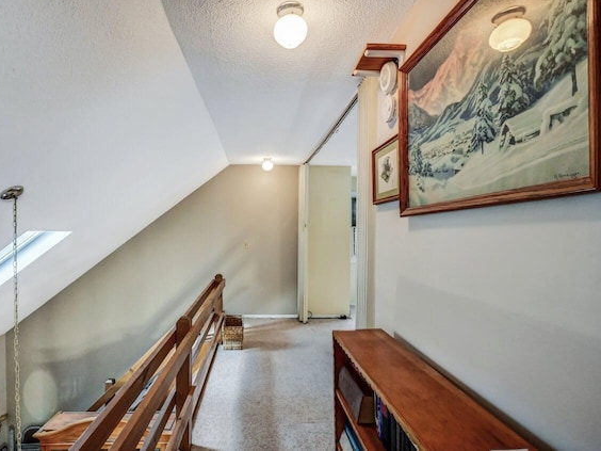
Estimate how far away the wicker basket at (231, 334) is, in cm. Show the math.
Endpoints: (233, 315), (232, 350)
Physical size: about 37.2 cm
Size in the image = sqrt((233 - 232)^2 + (350 - 315)^2) = 35 px
Focal length: about 280 px
Distance from the camera = focal length * physical size / size in the image = 280 * 37.2 / 35 = 297.6 cm
